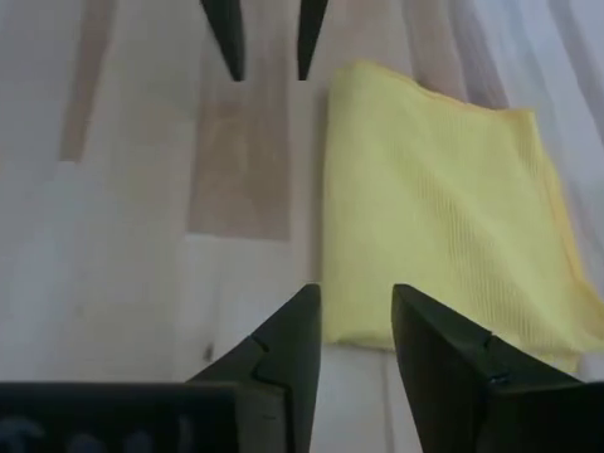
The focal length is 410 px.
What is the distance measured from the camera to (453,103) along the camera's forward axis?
0.26 metres

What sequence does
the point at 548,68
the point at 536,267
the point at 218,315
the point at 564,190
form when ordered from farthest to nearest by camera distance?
the point at 548,68 → the point at 564,190 → the point at 536,267 → the point at 218,315

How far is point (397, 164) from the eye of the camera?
0.22 metres

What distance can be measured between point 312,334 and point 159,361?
0.10 metres

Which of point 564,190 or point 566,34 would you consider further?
point 566,34

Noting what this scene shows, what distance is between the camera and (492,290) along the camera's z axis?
0.21m

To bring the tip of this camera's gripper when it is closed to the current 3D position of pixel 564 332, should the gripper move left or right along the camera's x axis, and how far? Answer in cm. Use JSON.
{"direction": "right", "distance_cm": 12.5}

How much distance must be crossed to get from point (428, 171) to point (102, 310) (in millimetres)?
177

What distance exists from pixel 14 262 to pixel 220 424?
0.15 m

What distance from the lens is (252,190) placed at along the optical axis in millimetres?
199

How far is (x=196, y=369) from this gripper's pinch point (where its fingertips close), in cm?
8.2

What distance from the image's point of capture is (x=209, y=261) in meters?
0.18

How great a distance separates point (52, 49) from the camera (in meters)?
0.19

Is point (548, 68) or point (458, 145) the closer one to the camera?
point (458, 145)

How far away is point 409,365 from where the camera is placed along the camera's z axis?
8.9 cm

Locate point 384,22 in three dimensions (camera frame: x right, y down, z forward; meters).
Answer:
(0.062, -0.152, 0.301)

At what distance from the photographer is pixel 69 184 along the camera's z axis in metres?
0.17

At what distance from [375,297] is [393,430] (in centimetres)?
5.8

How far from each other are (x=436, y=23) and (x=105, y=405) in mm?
367

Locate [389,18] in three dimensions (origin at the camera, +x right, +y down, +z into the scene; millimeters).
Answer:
(66, -157, 305)

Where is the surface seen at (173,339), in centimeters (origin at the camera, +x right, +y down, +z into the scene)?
(-5.0, 4.4, 15.9)

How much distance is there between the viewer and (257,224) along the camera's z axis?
0.19m

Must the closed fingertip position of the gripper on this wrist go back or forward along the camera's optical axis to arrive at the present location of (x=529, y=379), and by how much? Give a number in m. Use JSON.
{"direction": "back", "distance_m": 0.051}

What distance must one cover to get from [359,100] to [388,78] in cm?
2.9

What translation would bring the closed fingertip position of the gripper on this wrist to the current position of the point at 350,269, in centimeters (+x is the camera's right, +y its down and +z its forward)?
(0.8, 0.1, 7.9)

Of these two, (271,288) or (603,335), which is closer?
(271,288)

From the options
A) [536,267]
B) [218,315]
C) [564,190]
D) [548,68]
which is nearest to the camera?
[218,315]
